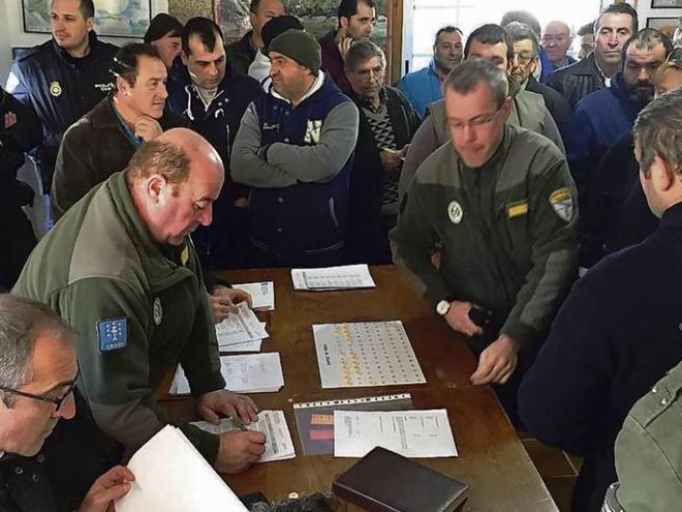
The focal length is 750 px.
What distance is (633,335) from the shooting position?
1.46 metres

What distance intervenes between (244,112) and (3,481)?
2291mm

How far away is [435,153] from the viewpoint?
2.37 metres

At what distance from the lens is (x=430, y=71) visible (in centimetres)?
403

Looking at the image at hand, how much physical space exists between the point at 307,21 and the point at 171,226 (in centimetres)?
349

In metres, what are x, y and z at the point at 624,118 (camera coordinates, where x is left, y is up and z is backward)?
(-1.17, 0.57, -3.13)

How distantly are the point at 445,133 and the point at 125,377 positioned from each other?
1690mm

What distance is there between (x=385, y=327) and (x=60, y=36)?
7.53 feet

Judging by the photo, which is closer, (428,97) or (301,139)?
(301,139)

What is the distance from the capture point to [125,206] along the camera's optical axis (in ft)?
5.45

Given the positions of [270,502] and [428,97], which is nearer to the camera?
[270,502]

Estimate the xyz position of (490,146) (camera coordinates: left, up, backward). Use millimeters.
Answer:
(-431, 316, -2179)

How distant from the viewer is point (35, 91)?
361 cm

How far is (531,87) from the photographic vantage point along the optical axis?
11.1 feet

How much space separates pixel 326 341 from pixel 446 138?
3.49ft

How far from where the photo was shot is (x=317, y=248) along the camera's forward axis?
3.11 meters

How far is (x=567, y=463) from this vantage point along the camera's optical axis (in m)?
2.85

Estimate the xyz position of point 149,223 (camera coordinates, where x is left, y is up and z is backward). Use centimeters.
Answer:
(44, 7, -170)

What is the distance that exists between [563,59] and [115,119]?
10.8 ft

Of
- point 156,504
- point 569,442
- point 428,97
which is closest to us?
point 156,504

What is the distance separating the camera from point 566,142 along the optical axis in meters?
3.27

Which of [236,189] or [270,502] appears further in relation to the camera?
[236,189]

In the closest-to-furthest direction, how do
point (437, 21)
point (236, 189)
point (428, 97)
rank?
1. point (236, 189)
2. point (428, 97)
3. point (437, 21)
